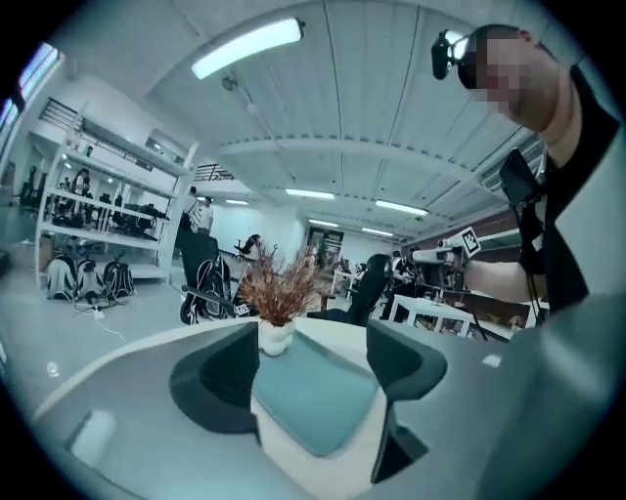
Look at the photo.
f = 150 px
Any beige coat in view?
No
